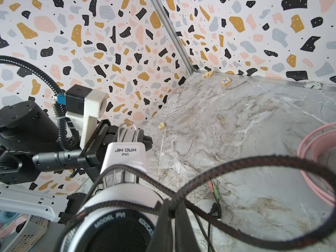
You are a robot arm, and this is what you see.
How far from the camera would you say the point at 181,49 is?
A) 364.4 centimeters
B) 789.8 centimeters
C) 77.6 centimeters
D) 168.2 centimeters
C

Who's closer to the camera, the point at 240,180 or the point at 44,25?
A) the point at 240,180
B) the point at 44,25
A

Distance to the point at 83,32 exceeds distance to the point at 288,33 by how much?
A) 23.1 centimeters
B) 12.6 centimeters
A

